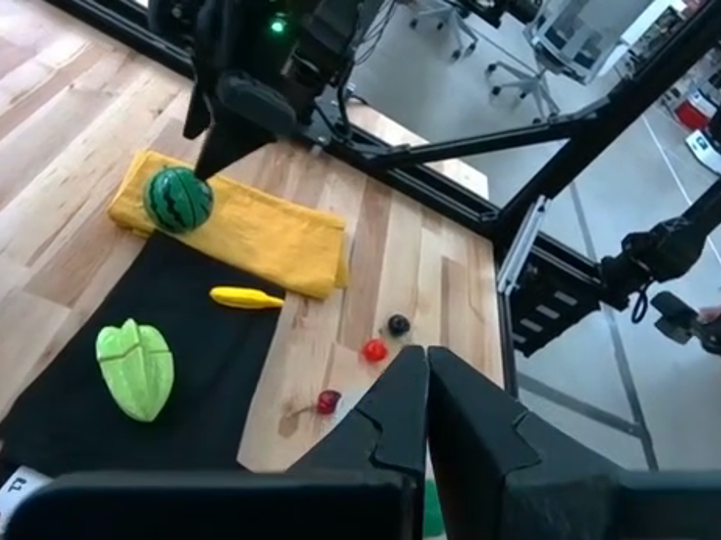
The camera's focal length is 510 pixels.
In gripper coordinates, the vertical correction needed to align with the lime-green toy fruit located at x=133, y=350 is 11.6 cm down.
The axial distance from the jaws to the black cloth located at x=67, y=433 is 19.1 cm.
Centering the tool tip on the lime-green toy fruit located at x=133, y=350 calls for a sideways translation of 19.7 cm to the left.
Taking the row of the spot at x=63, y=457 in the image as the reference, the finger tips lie above it.
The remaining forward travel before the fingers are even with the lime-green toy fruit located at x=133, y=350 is 23.1 cm.
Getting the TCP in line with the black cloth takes 23.1 cm to the left and 15.9 cm down.
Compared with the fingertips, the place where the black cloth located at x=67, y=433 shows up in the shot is lower.
